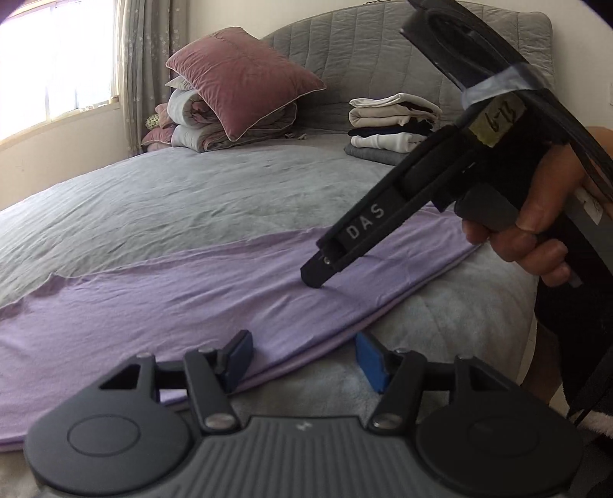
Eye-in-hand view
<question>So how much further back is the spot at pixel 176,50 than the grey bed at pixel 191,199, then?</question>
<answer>136.4 cm</answer>
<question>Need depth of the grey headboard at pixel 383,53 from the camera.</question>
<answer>84.9 cm</answer>
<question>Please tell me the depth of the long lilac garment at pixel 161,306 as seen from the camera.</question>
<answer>18.1 cm</answer>
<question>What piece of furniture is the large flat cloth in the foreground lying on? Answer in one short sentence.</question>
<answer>The cloth is lying on a bed.</answer>
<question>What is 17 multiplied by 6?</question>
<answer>One hundred and two</answer>
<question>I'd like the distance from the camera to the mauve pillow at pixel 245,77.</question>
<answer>83.5 cm</answer>
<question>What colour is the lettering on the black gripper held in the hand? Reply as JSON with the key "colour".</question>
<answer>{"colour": "white"}</answer>
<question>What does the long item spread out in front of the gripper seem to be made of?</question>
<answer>Soft fabric</answer>
